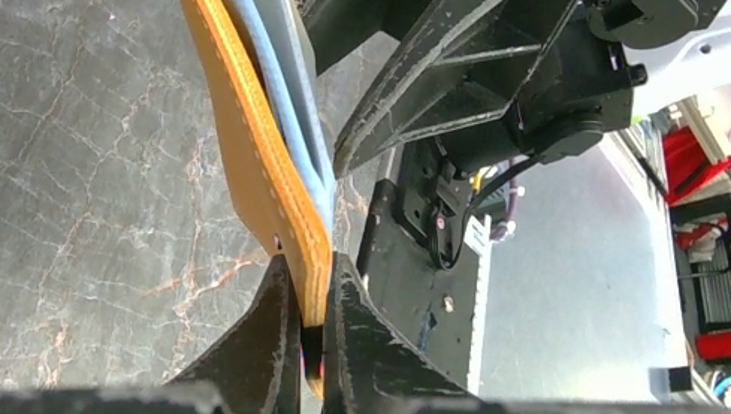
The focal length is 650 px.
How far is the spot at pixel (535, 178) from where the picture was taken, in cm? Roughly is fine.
64
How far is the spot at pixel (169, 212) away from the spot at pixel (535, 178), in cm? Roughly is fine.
43
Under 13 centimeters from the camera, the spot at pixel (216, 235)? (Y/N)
N
